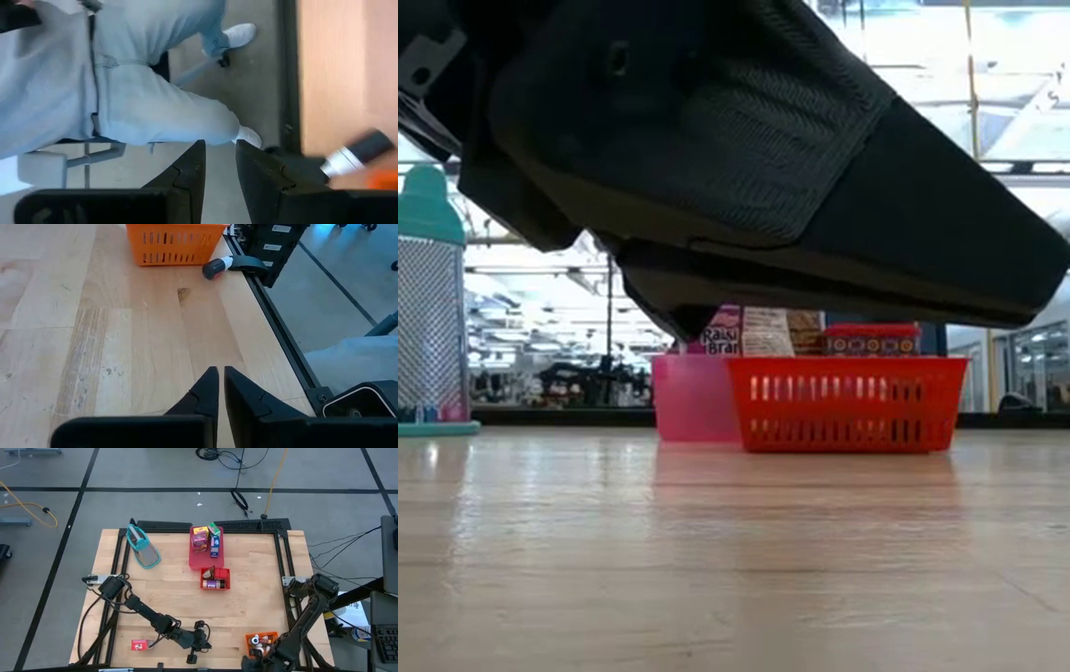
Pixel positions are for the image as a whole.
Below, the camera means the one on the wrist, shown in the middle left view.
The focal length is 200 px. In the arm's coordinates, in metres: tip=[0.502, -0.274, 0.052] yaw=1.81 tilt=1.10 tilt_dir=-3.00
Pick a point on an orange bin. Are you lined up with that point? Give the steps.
Orange bin: at (174, 242)
Going straight down, the gripper lands at: (201, 409)
Offset right in the picture ≈ -0.040 m
Offset up in the picture ≈ 0.162 m
Picture right, in the arm's axes = (cos(yaw), sin(yaw)) = (cos(1.81), sin(1.81)) = (-0.237, 0.972)
Picture up, in the arm's axes = (-sin(yaw), cos(yaw)) = (-0.972, -0.237)
Move = offset right × picture right + offset up × picture up = -0.040 × (-0.237, 0.972) + 0.162 × (-0.972, -0.237) = (-0.148, -0.077) m
New position = tip + move = (0.502, -0.274) + (-0.148, -0.077) = (0.354, -0.351) m
Distance to move = √((-0.148)² + (-0.077)²) = 0.167 m
Lined up (within 0.02 m)? 0.167 ≥ 0.02, so no
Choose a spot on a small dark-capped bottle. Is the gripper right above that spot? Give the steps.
Small dark-capped bottle: at (216, 267)
Going straight down, the gripper lands at: (201, 409)
Offset right in the picture ≈ 0.013 m
Offset up in the picture ≈ 0.163 m
Picture right, in the arm's axes = (cos(yaw), sin(yaw)) = (cos(1.81), sin(1.81)) = (-0.237, 0.972)
Picture up, in the arm's axes = (-sin(yaw), cos(yaw)) = (-0.972, -0.237)
Move = offset right × picture right + offset up × picture up = 0.013 × (-0.237, 0.972) + 0.163 × (-0.972, -0.237) = (-0.162, -0.026) m
New position = tip + move = (0.502, -0.274) + (-0.162, -0.026) = (0.340, -0.300) m
Distance to move = √((-0.162)² + (-0.026)²) = 0.164 m
Lined up (within 0.02 m)? 0.164 ≥ 0.02, so no
